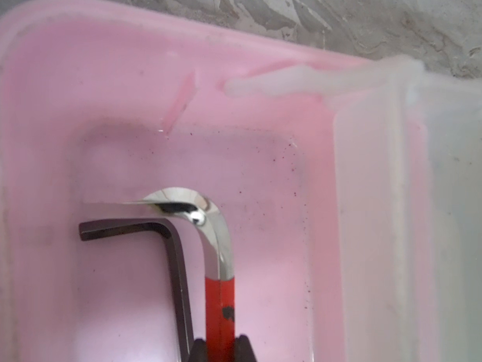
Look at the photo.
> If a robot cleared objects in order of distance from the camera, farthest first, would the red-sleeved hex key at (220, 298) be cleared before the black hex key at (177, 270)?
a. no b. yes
a. no
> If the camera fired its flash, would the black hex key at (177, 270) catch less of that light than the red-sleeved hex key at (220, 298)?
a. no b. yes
b. yes
